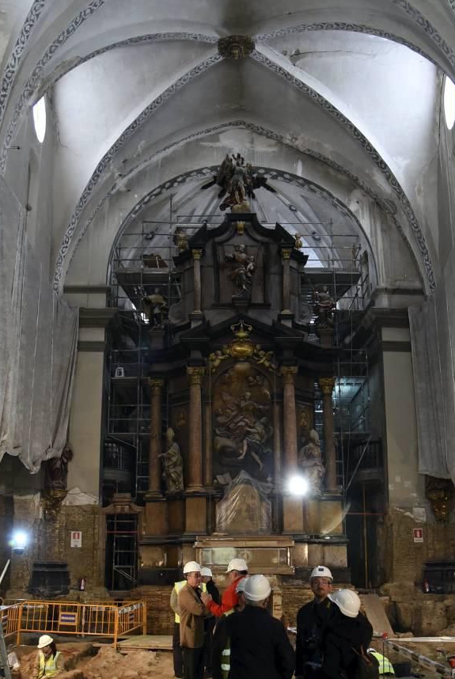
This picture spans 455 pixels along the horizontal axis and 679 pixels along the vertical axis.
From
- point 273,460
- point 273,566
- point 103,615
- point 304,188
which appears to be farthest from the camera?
point 304,188

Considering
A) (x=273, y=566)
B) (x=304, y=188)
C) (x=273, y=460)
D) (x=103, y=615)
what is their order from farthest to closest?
1. (x=304, y=188)
2. (x=273, y=460)
3. (x=273, y=566)
4. (x=103, y=615)

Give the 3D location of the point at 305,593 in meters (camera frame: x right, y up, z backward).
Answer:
(1.41, -4.56, -12.42)

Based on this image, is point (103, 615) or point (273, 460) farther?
point (273, 460)

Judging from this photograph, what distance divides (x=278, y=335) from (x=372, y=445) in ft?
11.7

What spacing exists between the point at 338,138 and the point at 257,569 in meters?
10.1

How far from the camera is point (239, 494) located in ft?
48.5

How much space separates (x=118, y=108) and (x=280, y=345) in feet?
20.9

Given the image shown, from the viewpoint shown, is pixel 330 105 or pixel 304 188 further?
pixel 304 188

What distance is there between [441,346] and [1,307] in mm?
8734

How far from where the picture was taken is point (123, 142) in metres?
16.4

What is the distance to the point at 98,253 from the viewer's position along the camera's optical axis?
17513 millimetres

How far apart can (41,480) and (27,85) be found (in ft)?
26.3

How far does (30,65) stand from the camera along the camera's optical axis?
11.8 metres

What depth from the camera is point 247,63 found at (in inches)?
635

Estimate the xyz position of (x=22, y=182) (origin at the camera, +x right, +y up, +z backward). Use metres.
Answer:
(-3.95, 3.01, -13.86)

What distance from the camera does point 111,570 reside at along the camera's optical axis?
669 inches

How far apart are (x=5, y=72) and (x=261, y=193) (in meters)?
11.2

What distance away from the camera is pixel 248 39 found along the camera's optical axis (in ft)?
48.9

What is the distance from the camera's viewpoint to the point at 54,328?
15.1 meters

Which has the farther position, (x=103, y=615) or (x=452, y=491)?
(x=452, y=491)

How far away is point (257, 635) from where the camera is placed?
4.63 metres

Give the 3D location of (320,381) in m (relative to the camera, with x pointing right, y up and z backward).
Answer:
(2.19, -0.98, -16.59)
